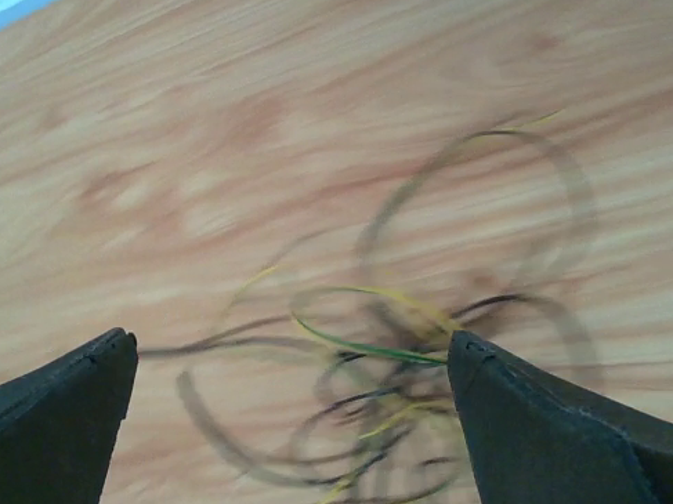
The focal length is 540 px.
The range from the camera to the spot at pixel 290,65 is 32.0cm.
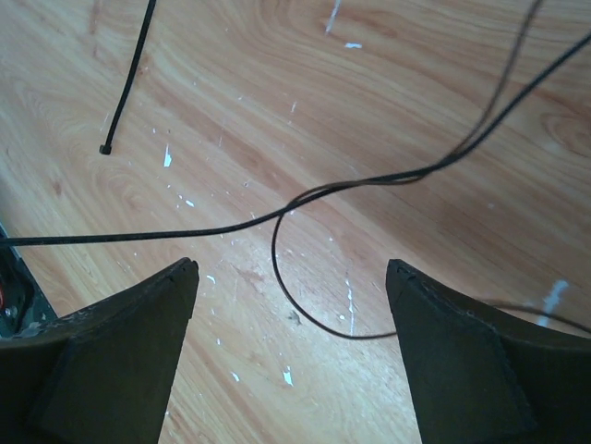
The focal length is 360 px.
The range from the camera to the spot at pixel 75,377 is 6.9cm.
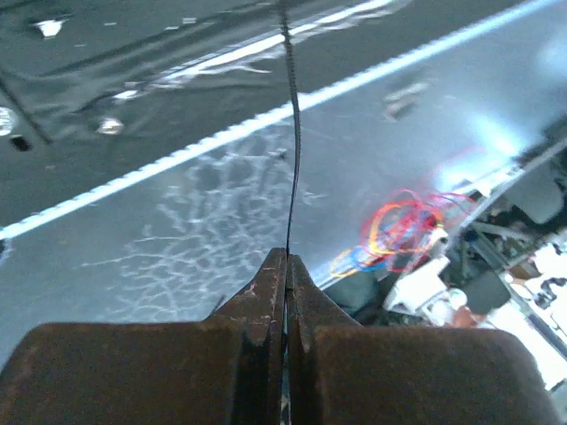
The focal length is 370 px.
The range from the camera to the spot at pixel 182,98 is 21.3cm.
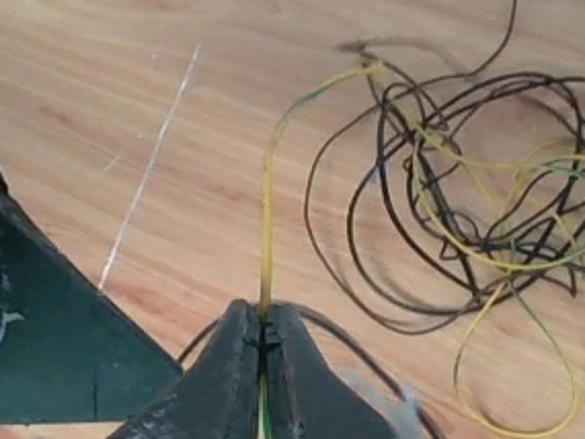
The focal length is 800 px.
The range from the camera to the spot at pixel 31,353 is 19.8cm.
